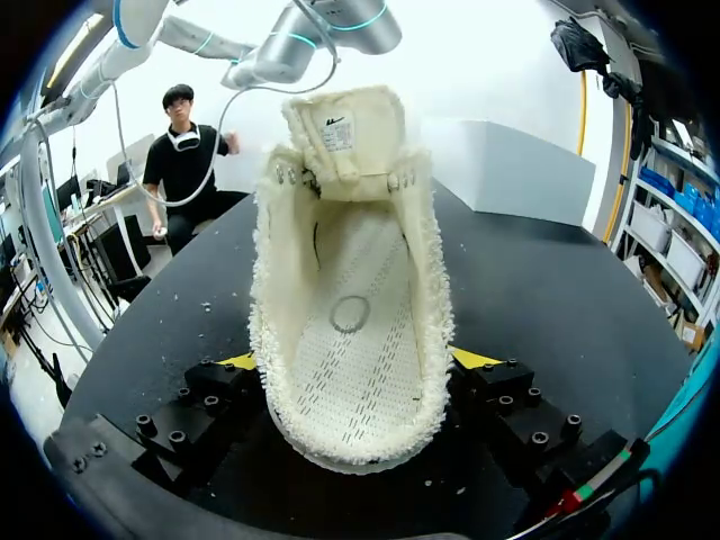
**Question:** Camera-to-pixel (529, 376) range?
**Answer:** Roughly 2.4 inches

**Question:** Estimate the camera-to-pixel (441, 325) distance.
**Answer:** Roughly 3.1 inches

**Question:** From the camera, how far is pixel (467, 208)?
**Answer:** Roughly 13.3 inches

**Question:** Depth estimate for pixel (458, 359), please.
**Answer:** Roughly 3.4 inches

